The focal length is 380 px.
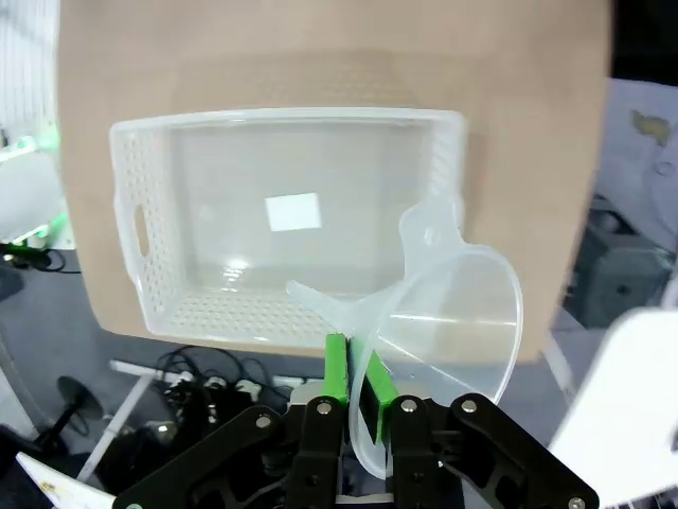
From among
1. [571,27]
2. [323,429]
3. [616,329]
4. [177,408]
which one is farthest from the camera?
[177,408]

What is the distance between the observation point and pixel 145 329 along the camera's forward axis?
453mm

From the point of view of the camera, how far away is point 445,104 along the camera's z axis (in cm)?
31.9

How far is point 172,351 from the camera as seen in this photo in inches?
59.91

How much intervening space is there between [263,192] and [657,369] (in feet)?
2.11

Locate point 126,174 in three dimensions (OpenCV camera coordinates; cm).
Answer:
(-19.1, -7.6, 29.8)

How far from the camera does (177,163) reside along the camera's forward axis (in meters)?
0.36

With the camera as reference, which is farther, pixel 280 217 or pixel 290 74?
pixel 280 217

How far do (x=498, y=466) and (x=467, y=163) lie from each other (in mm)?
304

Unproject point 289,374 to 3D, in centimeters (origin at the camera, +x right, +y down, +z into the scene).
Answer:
(-21.9, 48.5, 155.8)

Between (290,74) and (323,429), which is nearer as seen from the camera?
(323,429)

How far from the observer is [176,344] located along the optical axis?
1501 mm

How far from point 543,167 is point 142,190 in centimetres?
38.7

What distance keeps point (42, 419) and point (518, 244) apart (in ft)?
9.88

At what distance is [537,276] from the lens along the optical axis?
1.270ft

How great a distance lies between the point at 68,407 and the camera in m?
1.71

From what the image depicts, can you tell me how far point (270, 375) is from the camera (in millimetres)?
1566

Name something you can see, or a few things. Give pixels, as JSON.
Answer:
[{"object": "clear funnel", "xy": [457, 308]}]
